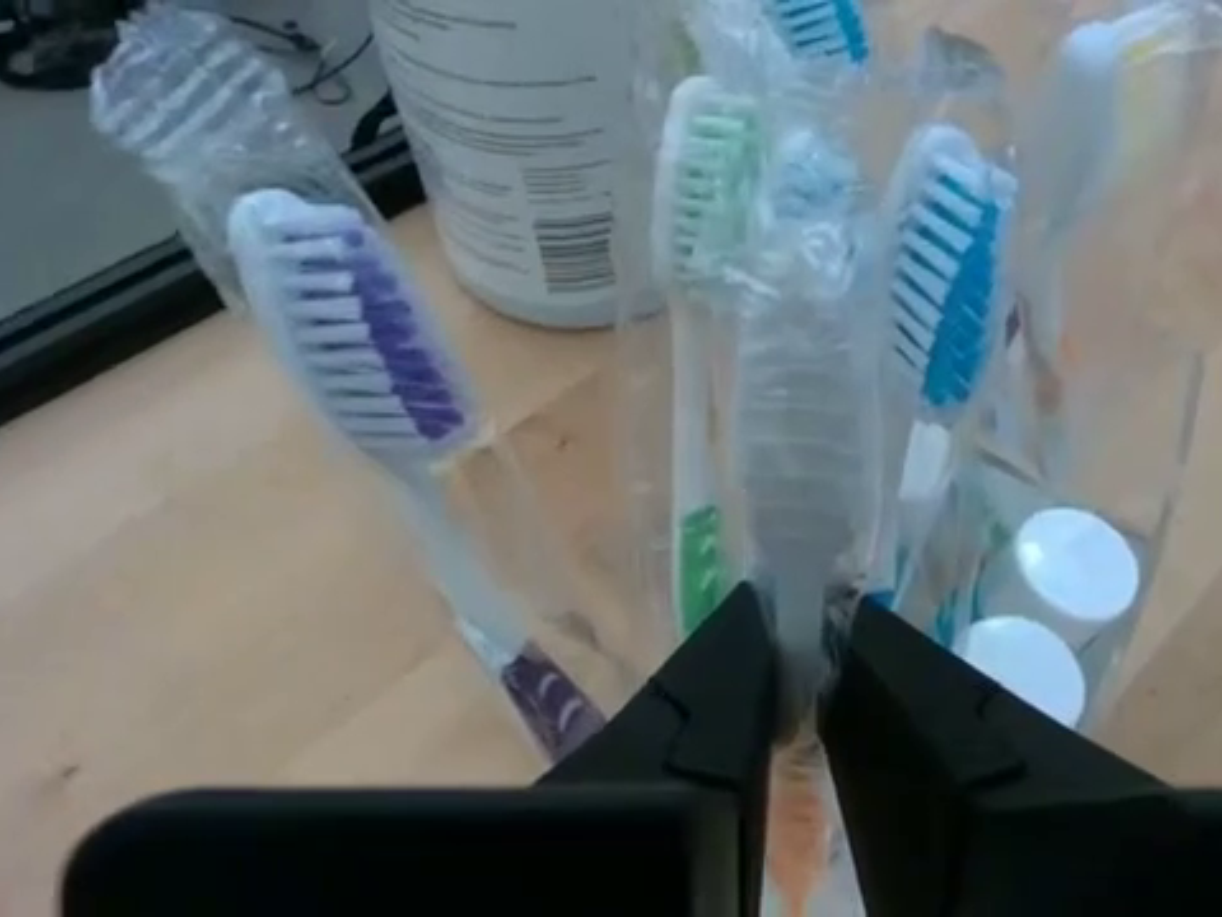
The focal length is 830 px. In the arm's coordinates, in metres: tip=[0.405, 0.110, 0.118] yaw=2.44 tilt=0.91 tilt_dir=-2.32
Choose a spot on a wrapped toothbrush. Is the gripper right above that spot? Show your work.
Wrapped toothbrush: pixel (798, 436)
Going straight down, the gripper lands at: (788, 610)
Gap right in the picture ≈ -0.002 m
Gap up in the picture ≈ 0.009 m
Picture right, in the arm's axes = (cos(yaw), sin(yaw)) = (cos(2.44), sin(2.44)) = (-0.764, 0.645)
Picture up, in the arm's axes = (-sin(yaw), cos(yaw)) = (-0.645, -0.764)
Move = gap right * picture right + gap up * picture up = -0.002 * (-0.764, 0.645) + 0.009 * (-0.645, -0.764) = (-0.004, -0.008) m
New position = tip + move = (0.405, 0.110) + (-0.004, -0.008) = (0.401, 0.102) m
Distance to move = sqrt((-0.004)^2 + (-0.008)^2) = 0.009 m
Lined up (within 0.02 m)? 0.009 < 0.02, so yes
